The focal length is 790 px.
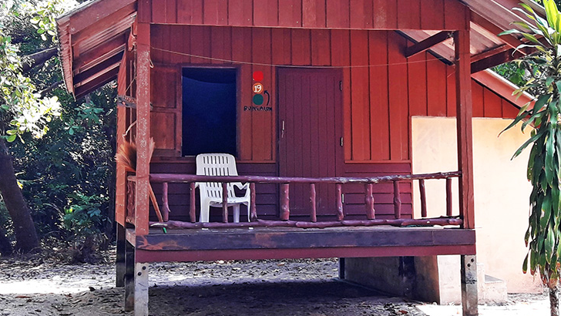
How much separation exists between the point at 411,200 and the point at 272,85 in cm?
244

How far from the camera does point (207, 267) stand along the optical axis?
16.9 m

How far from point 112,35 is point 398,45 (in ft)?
13.2

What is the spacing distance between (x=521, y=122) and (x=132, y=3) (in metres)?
6.14

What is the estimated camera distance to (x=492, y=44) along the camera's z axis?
10.4m

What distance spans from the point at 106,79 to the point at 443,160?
632 cm

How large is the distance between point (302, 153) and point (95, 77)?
438 centimetres

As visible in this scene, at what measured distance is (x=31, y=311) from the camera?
10.4 m

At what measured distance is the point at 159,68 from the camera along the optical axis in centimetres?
1035

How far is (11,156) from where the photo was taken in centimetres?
1895

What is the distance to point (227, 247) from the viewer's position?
27.6 feet

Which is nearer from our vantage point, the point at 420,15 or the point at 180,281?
the point at 420,15

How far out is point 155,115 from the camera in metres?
10.4

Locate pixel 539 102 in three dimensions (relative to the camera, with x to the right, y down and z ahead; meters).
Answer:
(2.65, -0.57, 8.15)

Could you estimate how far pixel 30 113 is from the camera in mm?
13080

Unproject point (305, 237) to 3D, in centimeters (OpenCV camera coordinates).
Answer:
(27, 86, 871)

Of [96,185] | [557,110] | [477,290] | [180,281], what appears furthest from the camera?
[96,185]

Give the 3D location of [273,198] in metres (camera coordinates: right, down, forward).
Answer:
(-0.10, 0.55, 10.99)

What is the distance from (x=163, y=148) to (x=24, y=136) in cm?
931

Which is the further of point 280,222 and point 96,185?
point 96,185

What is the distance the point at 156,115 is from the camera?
10395mm

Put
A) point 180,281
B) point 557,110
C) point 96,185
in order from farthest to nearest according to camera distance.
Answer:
point 96,185, point 180,281, point 557,110

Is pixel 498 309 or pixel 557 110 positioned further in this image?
pixel 498 309
